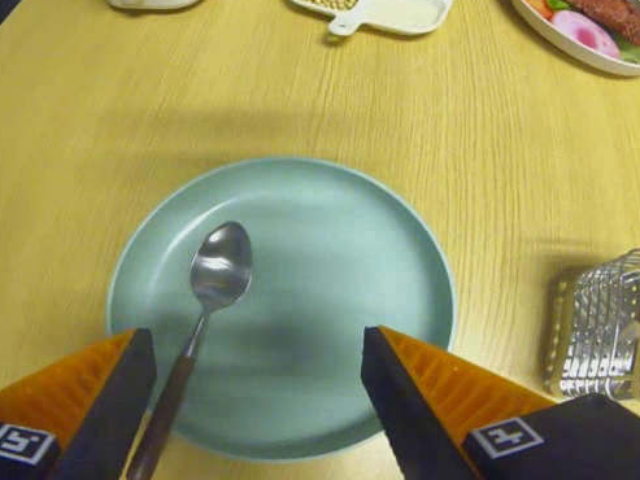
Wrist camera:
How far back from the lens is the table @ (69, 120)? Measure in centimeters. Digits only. 30.0
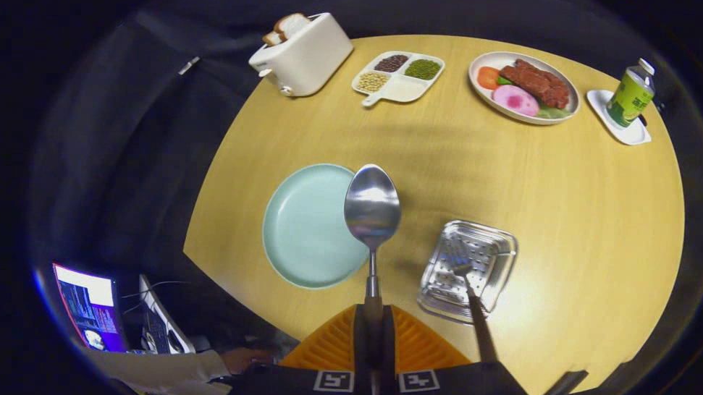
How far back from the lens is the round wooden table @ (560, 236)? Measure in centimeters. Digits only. 20.7
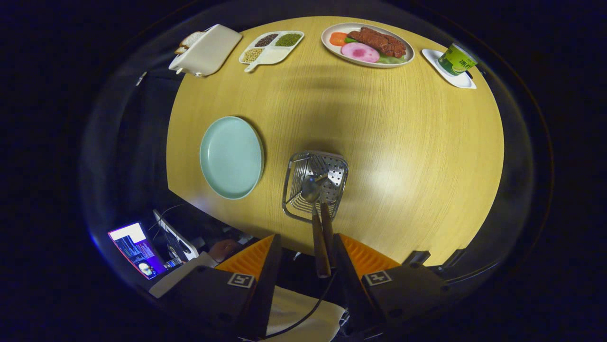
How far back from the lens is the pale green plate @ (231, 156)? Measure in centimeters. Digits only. 32.5
